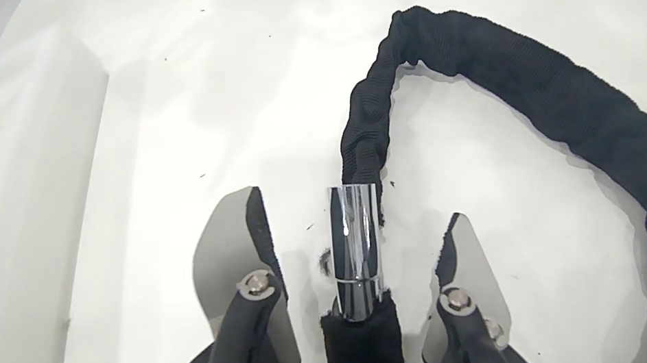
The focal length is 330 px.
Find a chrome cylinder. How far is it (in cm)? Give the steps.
Pixel: (353, 202)
Endpoints: (352, 184), (359, 320)
Apparent span = sqrt((359 - 352)^2 + (320 - 184)^2) = 136 px
True span: about 4.7 cm
Distance = focal length * true span / apparent span = 330 * 4.7 / 136 = 11.4 cm
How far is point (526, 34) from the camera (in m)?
0.196
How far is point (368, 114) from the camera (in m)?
0.157
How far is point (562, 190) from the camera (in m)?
0.148
